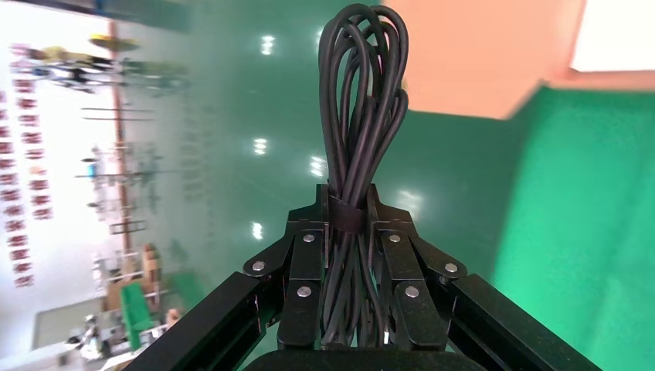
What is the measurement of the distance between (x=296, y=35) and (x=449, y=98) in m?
0.40

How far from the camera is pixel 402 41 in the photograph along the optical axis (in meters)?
0.14

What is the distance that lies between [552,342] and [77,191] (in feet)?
16.68

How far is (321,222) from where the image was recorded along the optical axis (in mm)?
133

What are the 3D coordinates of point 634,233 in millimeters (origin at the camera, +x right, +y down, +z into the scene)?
(303, 43, 329)

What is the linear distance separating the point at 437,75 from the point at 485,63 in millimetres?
63

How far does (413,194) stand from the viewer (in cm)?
51.7

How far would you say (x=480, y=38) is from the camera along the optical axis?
0.40m

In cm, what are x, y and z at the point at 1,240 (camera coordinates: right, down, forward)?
(-370.7, 58.1, 379.2)

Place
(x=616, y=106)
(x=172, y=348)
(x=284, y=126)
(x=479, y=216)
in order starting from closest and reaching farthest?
(x=172, y=348) < (x=616, y=106) < (x=479, y=216) < (x=284, y=126)

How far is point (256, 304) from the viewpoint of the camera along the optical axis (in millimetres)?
101

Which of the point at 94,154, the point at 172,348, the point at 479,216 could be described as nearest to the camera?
the point at 172,348

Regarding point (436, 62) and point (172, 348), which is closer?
point (172, 348)

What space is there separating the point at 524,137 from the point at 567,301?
0.19 m

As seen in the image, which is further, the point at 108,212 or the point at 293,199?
the point at 108,212

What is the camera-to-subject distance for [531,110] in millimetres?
382

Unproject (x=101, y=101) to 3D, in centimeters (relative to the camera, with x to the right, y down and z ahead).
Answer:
(-276.9, -107.6, 407.2)

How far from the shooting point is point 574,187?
0.36 m

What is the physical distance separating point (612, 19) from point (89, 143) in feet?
16.26

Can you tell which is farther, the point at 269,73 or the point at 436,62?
the point at 269,73

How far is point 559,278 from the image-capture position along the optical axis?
383mm

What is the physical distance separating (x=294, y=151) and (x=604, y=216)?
56.5 centimetres

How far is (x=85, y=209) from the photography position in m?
4.14
